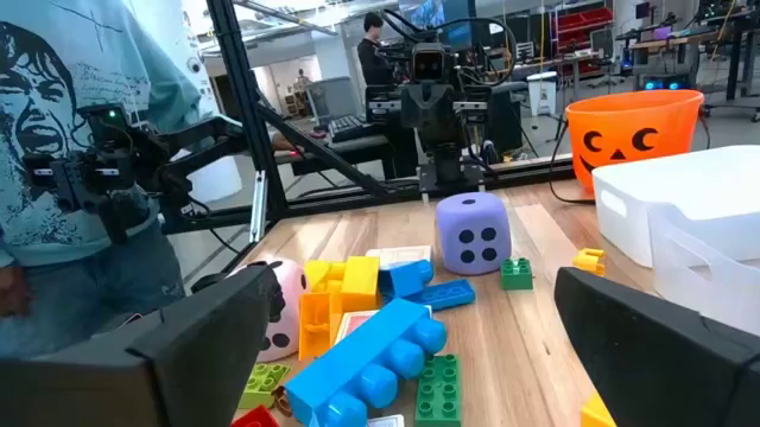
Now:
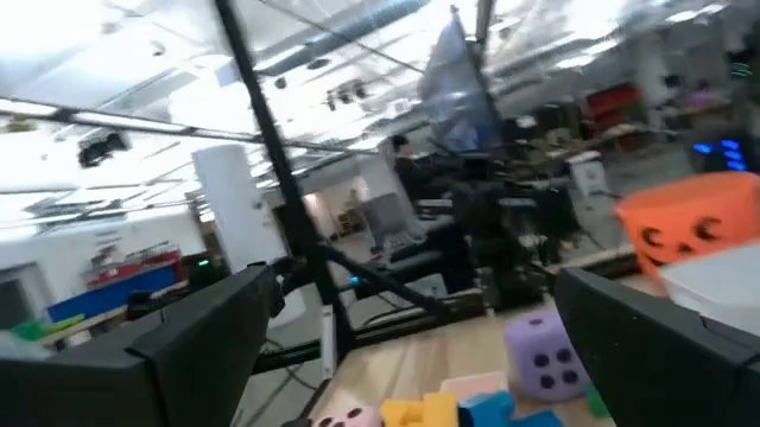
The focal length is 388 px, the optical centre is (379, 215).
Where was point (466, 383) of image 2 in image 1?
[390, 253]
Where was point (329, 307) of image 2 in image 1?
[261, 173]
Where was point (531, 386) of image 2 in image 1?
[452, 258]
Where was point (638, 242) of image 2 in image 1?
[578, 145]
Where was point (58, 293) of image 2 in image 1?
out of view
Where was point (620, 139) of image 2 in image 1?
[579, 63]
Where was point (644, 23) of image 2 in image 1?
out of view
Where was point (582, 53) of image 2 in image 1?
out of view
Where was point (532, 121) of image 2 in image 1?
[502, 28]
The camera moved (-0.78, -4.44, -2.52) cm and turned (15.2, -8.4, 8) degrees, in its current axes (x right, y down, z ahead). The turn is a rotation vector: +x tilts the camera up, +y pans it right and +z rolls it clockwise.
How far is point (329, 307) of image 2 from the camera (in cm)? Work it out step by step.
Same point in image 1: (261, 173)
Lens distortion: small
With the camera's turn undone = (261, 173) rotated by (-15.2, 8.4, -8) degrees = (323, 289)
Parallax in y = 289 - 307 = -18 px
Pixels from centre = 289 - 215 = 74 px
Depth = (focal length * move down - pixels from centre * move ahead) / parallax = (388 * (-4.44) - 74 * (-2.52)) / (-18) = (-1722.72 - (-186.48)) / (-18) = -1536.24 / (-18) = 85.3 cm
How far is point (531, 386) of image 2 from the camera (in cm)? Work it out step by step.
Same point in image 1: (452, 258)
Lens distortion: small
With the camera's turn undone = (452, 258) rotated by (-15.2, 8.4, -8) degrees = (534, 356)
Parallax in y = 356 - 386 = -30 px
Pixels from centre = 356 - 215 = 141 px
Depth = (focal length * move down - pixels from centre * move ahead) / parallax = (388 * (-4.44) - 141 * (-2.52)) / (-30) = (-1722.72 - (-355.32)) / (-30) = -1367.4 / (-30) = 45.6 cm
